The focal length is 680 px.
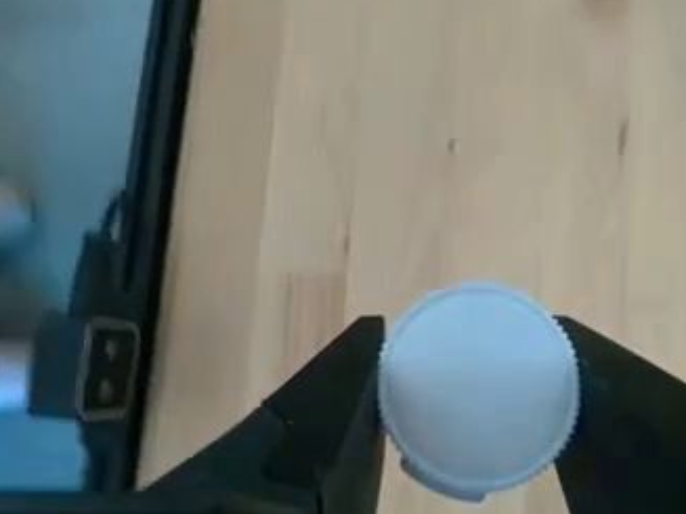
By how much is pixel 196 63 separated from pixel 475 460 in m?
0.334

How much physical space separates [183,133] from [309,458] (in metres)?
0.331

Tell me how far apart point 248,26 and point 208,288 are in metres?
0.145

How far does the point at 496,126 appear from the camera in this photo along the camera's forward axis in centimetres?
34.7

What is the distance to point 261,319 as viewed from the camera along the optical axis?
35.1cm

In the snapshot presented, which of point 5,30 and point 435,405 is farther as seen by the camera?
point 5,30

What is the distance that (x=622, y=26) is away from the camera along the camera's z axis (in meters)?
0.345

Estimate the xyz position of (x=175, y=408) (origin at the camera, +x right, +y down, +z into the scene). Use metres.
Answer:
(-0.084, 0.076, 0.352)

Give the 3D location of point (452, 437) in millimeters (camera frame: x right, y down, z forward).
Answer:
(14, 23, 87)

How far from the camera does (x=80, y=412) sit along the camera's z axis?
1.004 ft

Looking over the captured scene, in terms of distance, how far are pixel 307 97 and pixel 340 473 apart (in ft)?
1.044

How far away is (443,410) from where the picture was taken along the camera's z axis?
0.088 m

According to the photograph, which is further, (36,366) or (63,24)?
(63,24)

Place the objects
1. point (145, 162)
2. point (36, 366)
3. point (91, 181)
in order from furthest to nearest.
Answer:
1. point (91, 181)
2. point (145, 162)
3. point (36, 366)

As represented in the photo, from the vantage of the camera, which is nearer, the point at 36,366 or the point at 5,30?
the point at 36,366

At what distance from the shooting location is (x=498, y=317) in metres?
0.089

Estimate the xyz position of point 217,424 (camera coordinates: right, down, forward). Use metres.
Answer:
(-0.062, 0.083, 0.347)

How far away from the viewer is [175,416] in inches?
13.84

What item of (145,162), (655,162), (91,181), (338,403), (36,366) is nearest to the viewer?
(338,403)

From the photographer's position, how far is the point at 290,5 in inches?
14.70

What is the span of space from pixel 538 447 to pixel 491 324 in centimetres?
1.7

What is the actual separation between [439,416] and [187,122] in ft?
1.032

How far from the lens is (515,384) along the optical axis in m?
0.087
